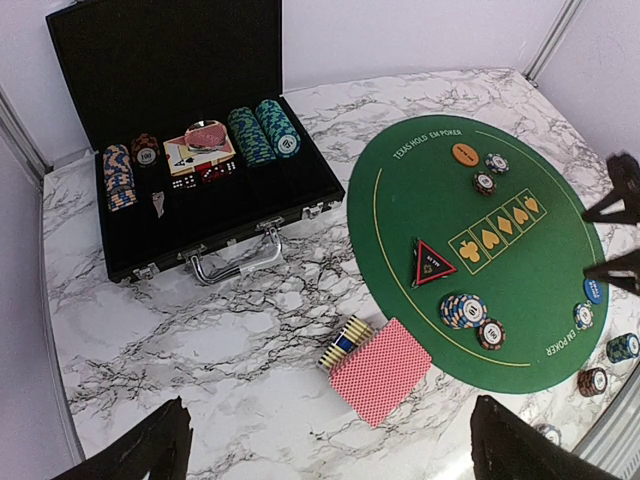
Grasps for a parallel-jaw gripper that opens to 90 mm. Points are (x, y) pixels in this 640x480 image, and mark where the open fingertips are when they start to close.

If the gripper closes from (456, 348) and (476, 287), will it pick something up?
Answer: Yes

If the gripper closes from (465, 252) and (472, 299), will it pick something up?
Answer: No

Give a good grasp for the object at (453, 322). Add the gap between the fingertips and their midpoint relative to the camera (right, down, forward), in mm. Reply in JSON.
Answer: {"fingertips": [[460, 291], [461, 338]], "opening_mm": 60, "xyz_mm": [163, 82, 382]}

